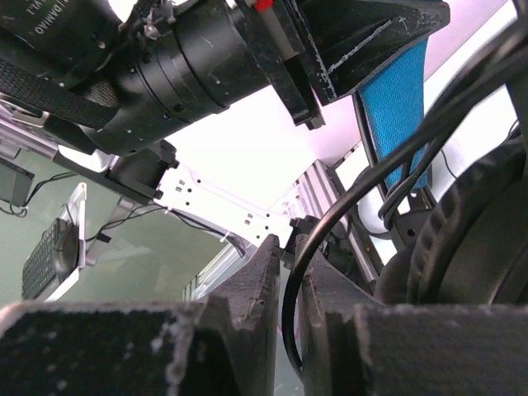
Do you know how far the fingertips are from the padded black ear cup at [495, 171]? Approximately 8 centimetres.
